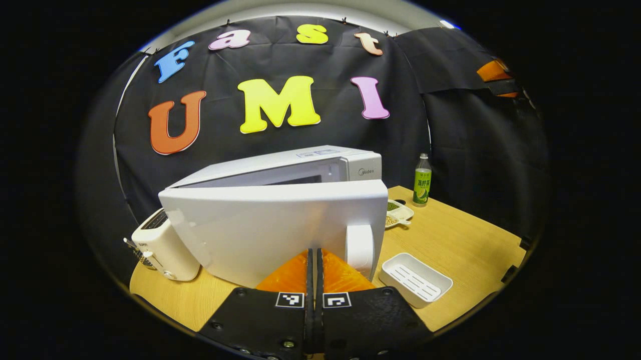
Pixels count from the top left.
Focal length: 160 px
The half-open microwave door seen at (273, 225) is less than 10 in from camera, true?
Yes

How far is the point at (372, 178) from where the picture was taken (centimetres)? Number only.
27.3

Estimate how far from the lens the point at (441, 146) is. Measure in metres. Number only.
0.700

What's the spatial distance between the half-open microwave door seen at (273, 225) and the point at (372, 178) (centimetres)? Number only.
20.1

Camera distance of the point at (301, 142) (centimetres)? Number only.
64.8

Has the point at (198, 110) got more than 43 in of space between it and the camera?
No

